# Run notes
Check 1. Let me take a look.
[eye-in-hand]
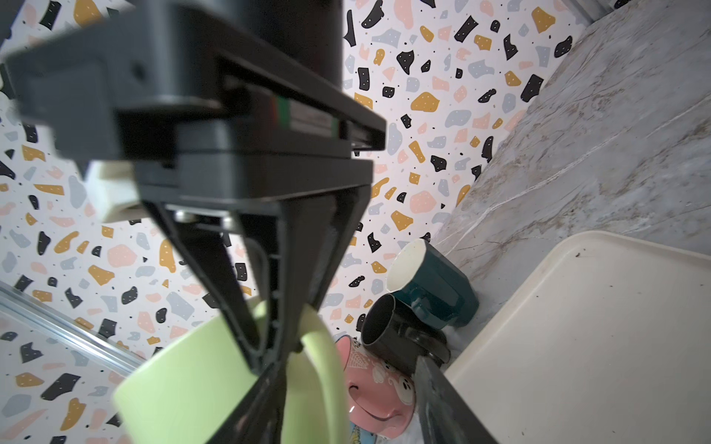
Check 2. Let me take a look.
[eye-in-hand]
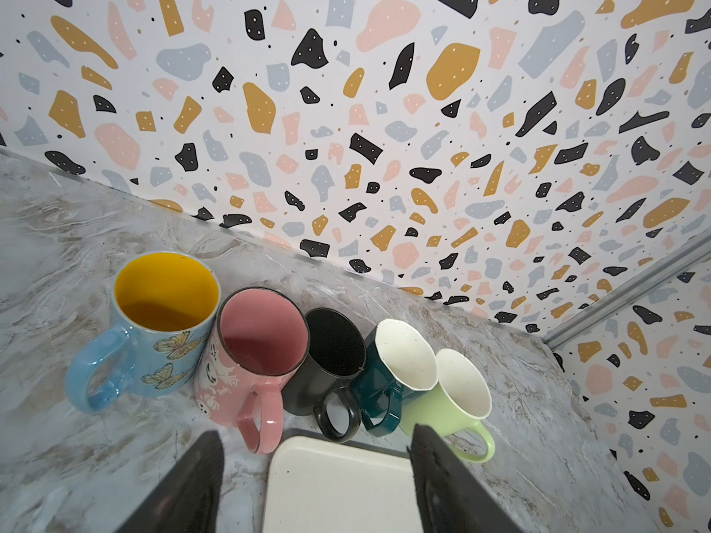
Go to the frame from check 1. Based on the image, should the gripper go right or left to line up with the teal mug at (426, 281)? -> right
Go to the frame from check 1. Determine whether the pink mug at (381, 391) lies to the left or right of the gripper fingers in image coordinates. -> right
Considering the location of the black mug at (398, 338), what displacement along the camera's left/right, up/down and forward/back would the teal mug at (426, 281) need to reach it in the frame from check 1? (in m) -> 0.031 metres to the left; 0.073 metres down; 0.016 metres forward
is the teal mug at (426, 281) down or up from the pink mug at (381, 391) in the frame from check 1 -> up
